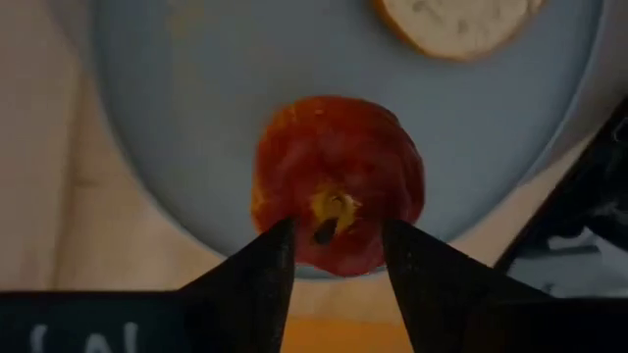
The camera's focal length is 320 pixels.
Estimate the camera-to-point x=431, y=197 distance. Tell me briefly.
Roughly 222 mm from the viewpoint.
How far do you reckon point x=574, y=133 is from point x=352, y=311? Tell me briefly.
About 225 mm apart.
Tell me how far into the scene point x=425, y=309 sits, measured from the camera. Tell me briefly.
77 mm or so.
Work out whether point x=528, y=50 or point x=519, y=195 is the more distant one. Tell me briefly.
Farther: point x=519, y=195
